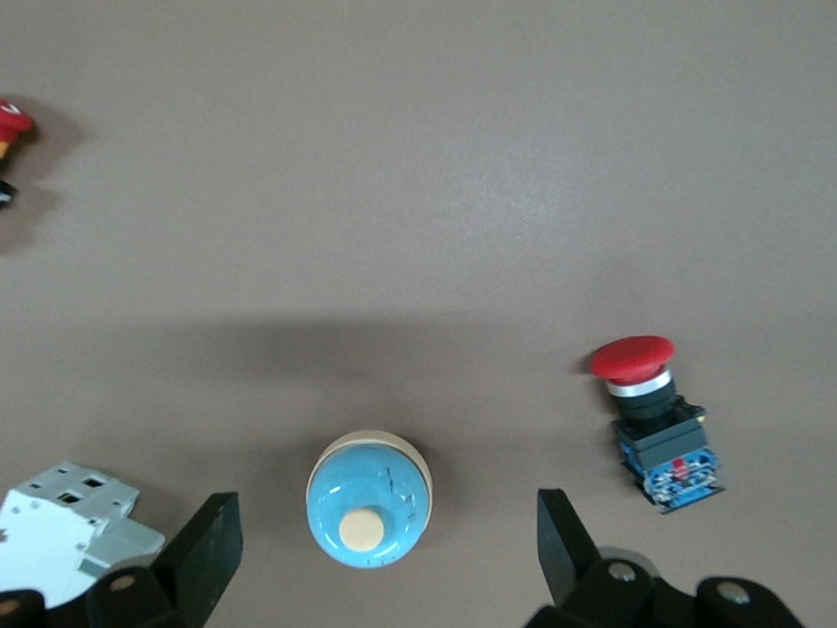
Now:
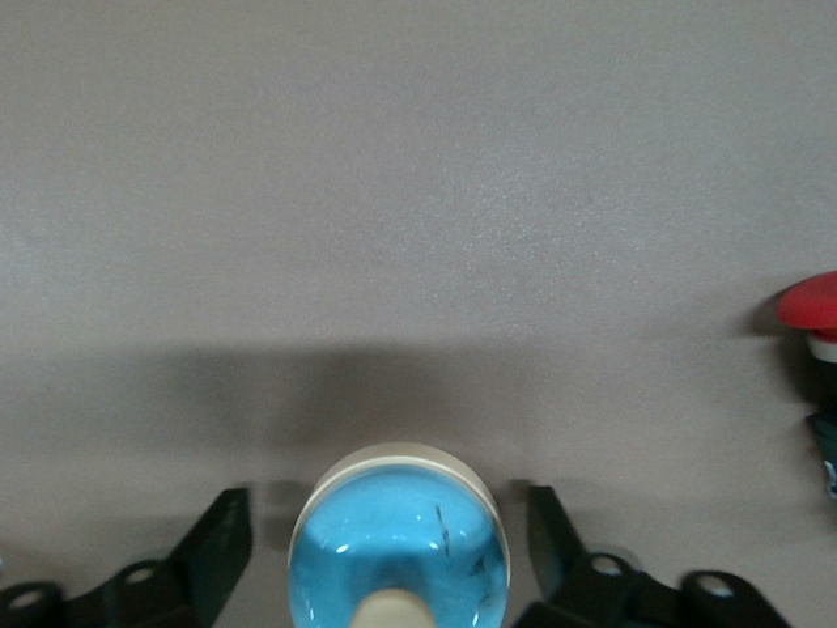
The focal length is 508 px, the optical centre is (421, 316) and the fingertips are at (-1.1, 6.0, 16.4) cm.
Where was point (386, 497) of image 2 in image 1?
[360, 461]
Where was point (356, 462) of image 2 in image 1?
[346, 441]
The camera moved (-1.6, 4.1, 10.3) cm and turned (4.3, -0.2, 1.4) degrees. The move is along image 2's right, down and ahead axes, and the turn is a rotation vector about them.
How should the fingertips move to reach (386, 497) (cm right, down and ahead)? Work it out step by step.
Match in image 1: (360, 461)
Lens distortion: small, but there's too little parallax to triangulate reliably
Depth ~ 13.0 cm
Right of the camera = (x - centre x) * depth / focal length = (386 - 421) * 13.0 / 508 = -0.9 cm
Down from the camera = (y - centre y) * depth / focal length = (497 - 316) * 13.0 / 508 = 4.6 cm
From the fingertips = (right, down, depth) - fingertips = (-0.9, 4.6, 13.0) - (-1.1, 6.0, 16.4) = (0.2, -1.4, -3.4) cm
Between the fingers? maybe
